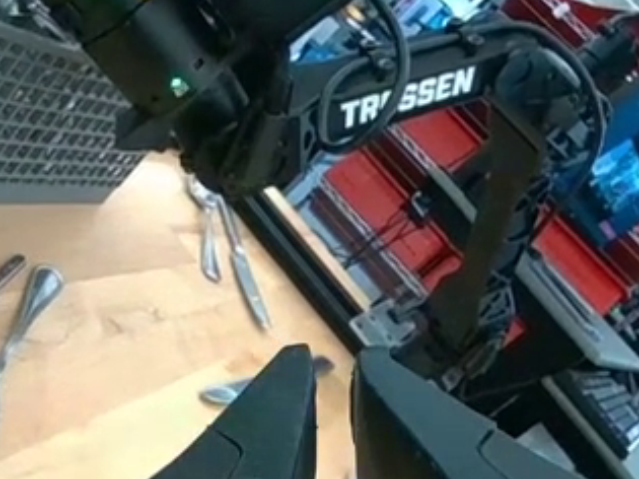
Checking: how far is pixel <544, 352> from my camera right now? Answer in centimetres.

111.3 centimetres.

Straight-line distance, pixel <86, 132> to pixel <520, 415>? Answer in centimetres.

93.7 centimetres.

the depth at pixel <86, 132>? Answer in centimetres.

45.0 centimetres.

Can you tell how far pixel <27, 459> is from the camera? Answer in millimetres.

317 millimetres.

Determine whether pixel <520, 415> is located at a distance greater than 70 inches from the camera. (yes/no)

No.

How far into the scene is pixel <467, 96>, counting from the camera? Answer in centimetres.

44.9 centimetres.

